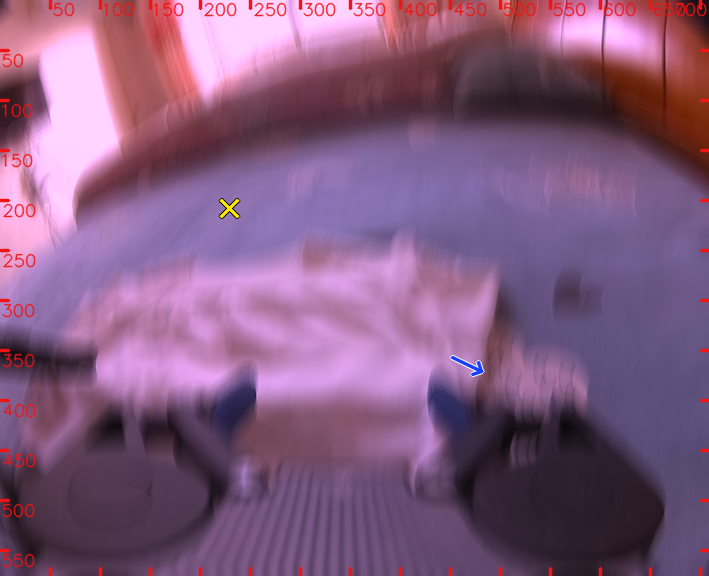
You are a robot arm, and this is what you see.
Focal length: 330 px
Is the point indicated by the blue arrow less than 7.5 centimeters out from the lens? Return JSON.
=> {"value": false}
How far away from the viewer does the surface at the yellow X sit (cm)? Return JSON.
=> {"value_cm": 50.0}
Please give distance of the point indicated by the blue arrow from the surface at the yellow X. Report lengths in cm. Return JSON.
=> {"value_cm": 46.1}
